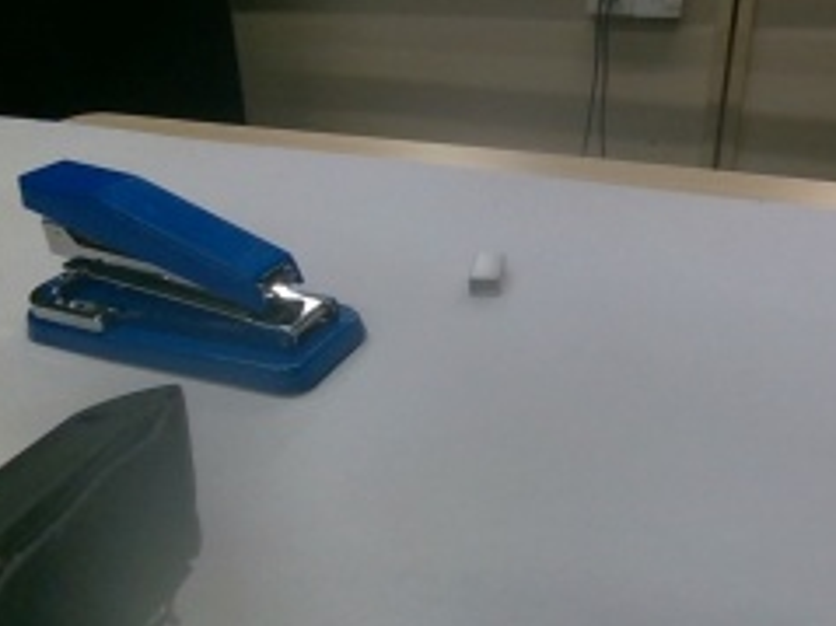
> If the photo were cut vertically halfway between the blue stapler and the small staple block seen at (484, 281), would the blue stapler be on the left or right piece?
left
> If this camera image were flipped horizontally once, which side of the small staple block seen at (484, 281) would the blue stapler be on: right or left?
right
